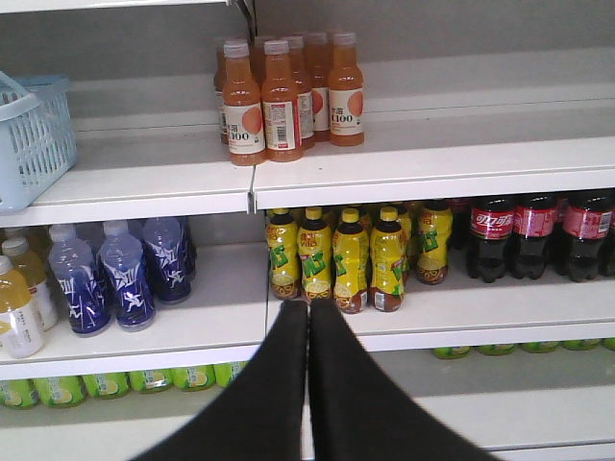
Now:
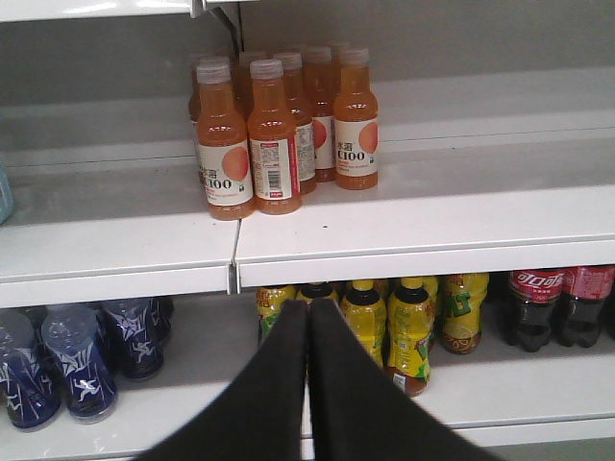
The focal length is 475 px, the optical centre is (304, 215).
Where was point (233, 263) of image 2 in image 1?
[250, 192]
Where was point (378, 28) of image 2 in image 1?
[365, 19]
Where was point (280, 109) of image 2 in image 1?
[286, 78]
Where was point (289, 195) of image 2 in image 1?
[293, 146]
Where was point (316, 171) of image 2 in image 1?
[314, 132]
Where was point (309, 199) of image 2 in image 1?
[309, 153]
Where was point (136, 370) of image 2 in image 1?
[170, 293]
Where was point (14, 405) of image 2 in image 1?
[76, 314]
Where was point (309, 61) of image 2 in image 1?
[309, 43]
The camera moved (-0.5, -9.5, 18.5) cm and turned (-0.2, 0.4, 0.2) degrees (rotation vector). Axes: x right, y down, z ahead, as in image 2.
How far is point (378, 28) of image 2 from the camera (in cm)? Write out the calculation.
Match in image 1: (365, 19)
Lens distortion: small
Without the rotation = (365, 19) rotated by (0.2, -0.4, -0.2) degrees = (361, 17)
Shift in x = 361 - 378 = -17 px
Pixels from centre = 361 - 304 = 57 px
Depth = (focal length * move right - pixels from centre * move ahead) / shift = (475 * (-0.5) - 57 * 18.5) / (-17) = (-237.5 - 1054.5) / (-17) = -1292 / (-17) = 76.0 cm
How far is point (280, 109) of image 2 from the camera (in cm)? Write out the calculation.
Match in image 1: (286, 78)
Lens distortion: small
Without the rotation = (286, 78) rotated by (0.2, -0.4, -0.2) degrees = (282, 76)
Shift in y = 76 - 109 = -33 px
Pixels from centre = 76 - 215 = -139 px
Depth = (focal length * move down - pixels from centre * move ahead) / shift = (475 * (-9.5) - (-139) * 18.5) / (-33) = (-4512.5 - (-2571.5)) / (-33) = -1941 / (-33) = 58.8 cm
